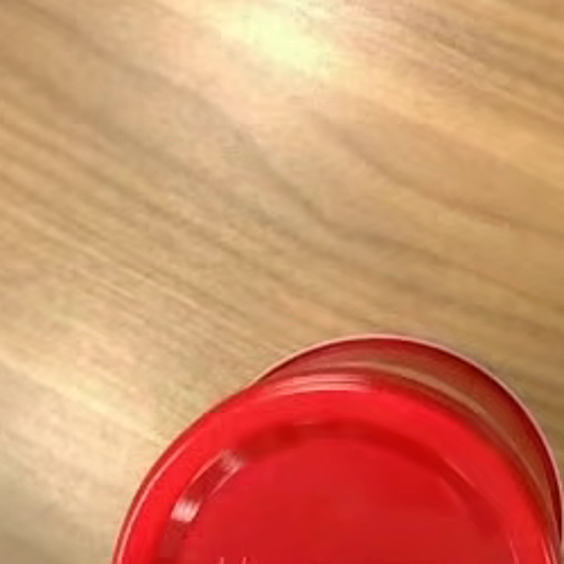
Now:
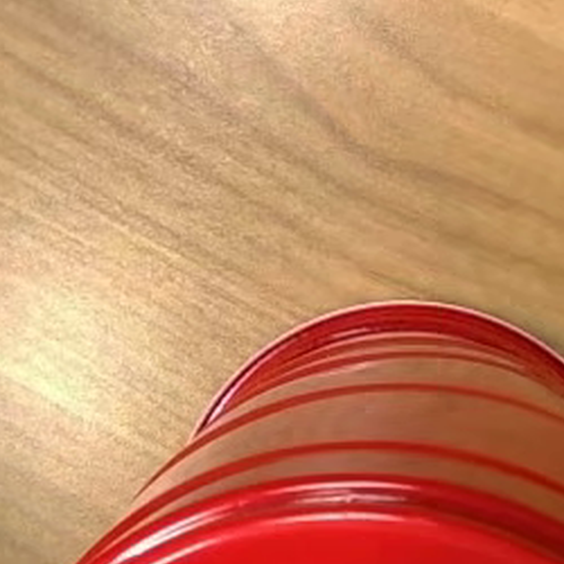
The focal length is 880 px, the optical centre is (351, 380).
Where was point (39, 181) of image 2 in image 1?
[92, 250]
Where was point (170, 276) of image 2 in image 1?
[189, 318]
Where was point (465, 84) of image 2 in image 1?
[405, 175]
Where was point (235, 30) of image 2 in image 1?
[237, 139]
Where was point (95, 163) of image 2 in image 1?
[134, 236]
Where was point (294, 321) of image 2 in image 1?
[281, 350]
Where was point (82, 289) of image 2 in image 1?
[123, 329]
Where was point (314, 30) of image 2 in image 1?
[294, 138]
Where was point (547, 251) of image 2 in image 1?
[467, 294]
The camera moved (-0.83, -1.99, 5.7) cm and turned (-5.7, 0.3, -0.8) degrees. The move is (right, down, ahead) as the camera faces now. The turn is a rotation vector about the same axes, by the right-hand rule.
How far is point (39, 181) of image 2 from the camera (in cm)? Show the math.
Match in image 1: (92, 250)
Lens distortion: small
With the camera's turn undone = (92, 250) rotated by (5.7, -0.3, 0.8) degrees = (84, 155)
Disparity in x = 84 - 39 = 45 px
Pixels from centre = 84 - 351 = -267 px
Depth = (focal length · move right - pixels from centre · move ahead) / disparity = (880 · (-0.83) - (-267) · 5.7) / 45 = (-730.4 - (-1521.9)) / 45 = 791.5 / 45 = 17.6 cm
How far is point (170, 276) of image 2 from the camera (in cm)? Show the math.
Match in image 1: (189, 318)
Lens distortion: small
With the camera's turn undone = (189, 318) rotated by (5.7, -0.3, 0.8) degrees = (184, 227)
Disparity in y = 227 - 276 = -49 px
Pixels from centre = 227 - 380 = -153 px
Depth = (focal length · move down - pixels from centre · move ahead) / disparity = (880 · (-1.99) - (-153) · 5.7) / (-49) = (-1751.2 - (-872.1)) / (-49) = -879.1 / (-49) = 17.9 cm
